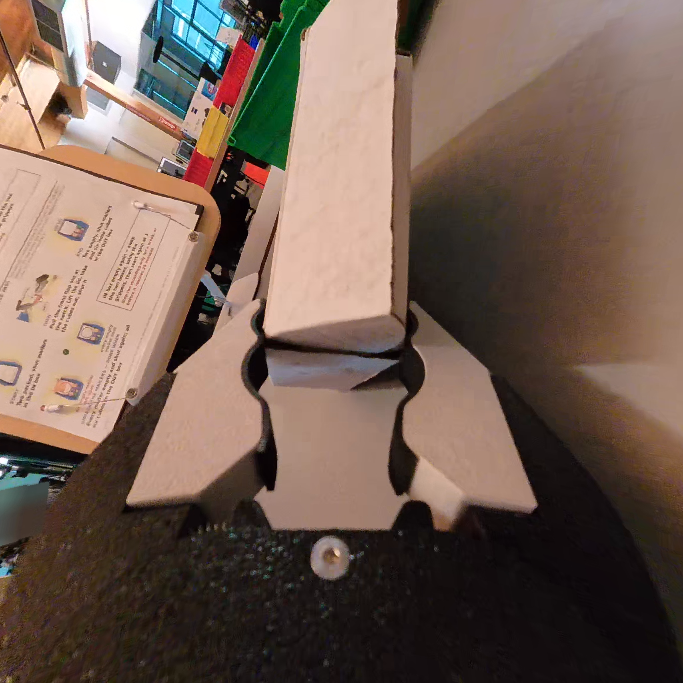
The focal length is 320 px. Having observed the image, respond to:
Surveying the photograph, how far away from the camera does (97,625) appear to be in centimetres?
4.3

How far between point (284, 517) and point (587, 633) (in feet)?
0.712

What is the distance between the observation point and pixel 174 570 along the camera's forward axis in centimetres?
4.8

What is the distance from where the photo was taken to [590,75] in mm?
147

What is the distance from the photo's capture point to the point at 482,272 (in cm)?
16.1

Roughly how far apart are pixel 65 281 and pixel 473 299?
0.435 metres

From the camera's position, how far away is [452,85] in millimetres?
231

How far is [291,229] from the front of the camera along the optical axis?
0.113 metres

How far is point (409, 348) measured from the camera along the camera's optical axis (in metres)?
0.108

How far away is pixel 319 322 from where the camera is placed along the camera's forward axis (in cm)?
9.4

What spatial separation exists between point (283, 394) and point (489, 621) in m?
0.259

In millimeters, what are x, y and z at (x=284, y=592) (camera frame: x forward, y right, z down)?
(47, -8, 36)

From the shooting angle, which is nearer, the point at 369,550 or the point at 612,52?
the point at 369,550

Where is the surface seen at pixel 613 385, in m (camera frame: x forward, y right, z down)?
(0.106, 0.087, 0.014)

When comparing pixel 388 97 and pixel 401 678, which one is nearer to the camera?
pixel 401 678

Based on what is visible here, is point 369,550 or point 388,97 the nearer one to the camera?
point 369,550

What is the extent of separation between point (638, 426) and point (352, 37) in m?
0.170

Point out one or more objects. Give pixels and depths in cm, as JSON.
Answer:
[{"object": "closed white mailer box", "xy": [340, 202], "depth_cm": 10.3}]
